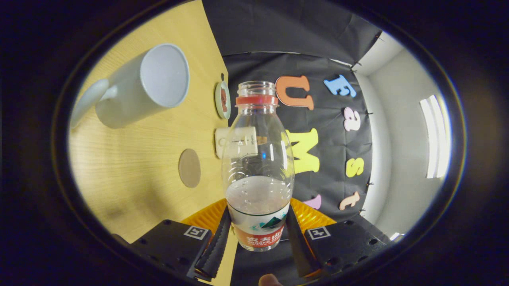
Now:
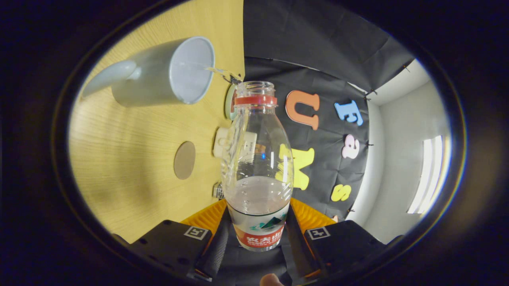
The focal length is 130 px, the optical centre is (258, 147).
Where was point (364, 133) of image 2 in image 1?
[361, 103]
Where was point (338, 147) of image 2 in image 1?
[339, 121]
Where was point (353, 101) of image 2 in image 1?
[341, 76]
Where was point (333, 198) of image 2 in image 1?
[348, 174]
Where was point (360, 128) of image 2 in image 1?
[355, 99]
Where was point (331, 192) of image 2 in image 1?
[345, 168]
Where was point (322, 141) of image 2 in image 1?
[322, 119]
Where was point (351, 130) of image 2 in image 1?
[347, 102]
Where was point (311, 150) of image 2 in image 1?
[313, 130]
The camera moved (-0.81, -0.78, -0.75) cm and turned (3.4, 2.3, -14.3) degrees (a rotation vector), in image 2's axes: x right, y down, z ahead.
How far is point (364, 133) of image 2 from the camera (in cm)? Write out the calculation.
In image 1: (361, 103)
Lens distortion: too large to triangulate
Depth ~ 107.0 cm
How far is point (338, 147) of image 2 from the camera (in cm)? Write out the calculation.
In image 1: (339, 121)
Lens distortion: too large to triangulate
Depth ~ 97.3 cm
